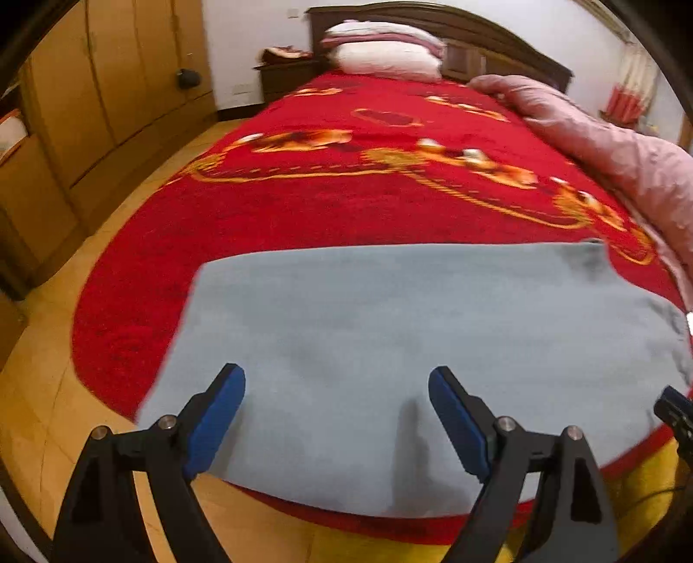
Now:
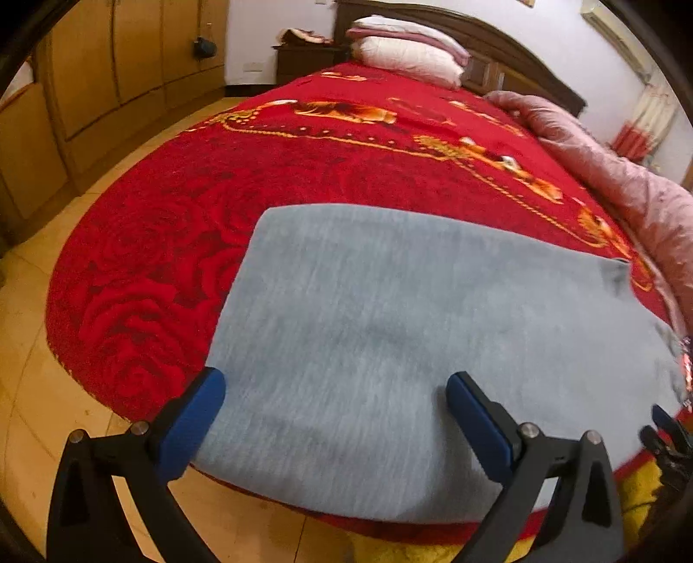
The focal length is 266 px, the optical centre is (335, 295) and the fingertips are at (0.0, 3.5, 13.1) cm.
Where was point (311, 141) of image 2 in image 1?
[259, 183]
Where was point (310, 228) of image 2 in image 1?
[234, 278]
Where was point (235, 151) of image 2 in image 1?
[199, 204]
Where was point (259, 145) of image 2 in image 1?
[219, 195]
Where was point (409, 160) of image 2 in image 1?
[349, 182]
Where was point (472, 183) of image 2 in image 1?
[415, 191]
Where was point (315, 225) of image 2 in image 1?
[239, 275]
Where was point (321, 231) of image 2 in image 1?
[243, 279]
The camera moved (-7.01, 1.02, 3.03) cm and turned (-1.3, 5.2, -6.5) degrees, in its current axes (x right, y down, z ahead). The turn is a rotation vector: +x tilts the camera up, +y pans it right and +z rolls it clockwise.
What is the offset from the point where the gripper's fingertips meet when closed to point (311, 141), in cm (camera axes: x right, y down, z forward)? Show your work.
Match in image 1: (259, 183)
Lens distortion: large, but it mostly cancels out here
Corrected for the turn = (259, 183) rotated by (1.3, -5.2, 6.5) degrees = (245, 163)
Disparity in x = 245 - 311 = -66 px
Pixels from centre = 245 - 335 = -90 px
Depth = (focal length · move right - pixels from centre · move ahead) / disparity = (266 · (-7.01) - (-90) · 3.03) / (-66) = (-1864.66 - (-272.7)) / (-66) = -1591.96 / (-66) = 24.1 cm
Right of the camera ≈ -2.5 cm
Down from the camera ≈ -15.9 cm
From the fingertips = (right, down, depth) - fingertips = (-2.5, -15.9, 24.1) - (0.0, 3.5, 13.1) = (-2.5, -19.4, 11.0) cm
Would closing now pinch that exact spot? no
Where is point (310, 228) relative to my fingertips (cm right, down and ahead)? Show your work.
Match in image 1: (234, 278)
Lens distortion: small
Corrected for the turn = (234, 278) rotated by (1.3, -5.2, 6.5) degrees = (208, 258)
Disparity in x = 208 - 310 = -102 px
Pixels from centre = 208 - 335 = -127 px
Depth = (focal length · move right - pixels from centre · move ahead) / disparity = (266 · (-7.01) - (-127) · 3.03) / (-102) = (-1864.66 - (-384.81)) / (-102) = -1479.85 / (-102) = 14.5 cm
Right of the camera ≈ -1.4 cm
Down from the camera ≈ -3.8 cm
From the fingertips = (right, down, depth) - fingertips = (-1.4, -3.8, 14.5) - (0.0, 3.5, 13.1) = (-1.4, -7.3, 1.4) cm
Would closing now pinch that exact spot? no
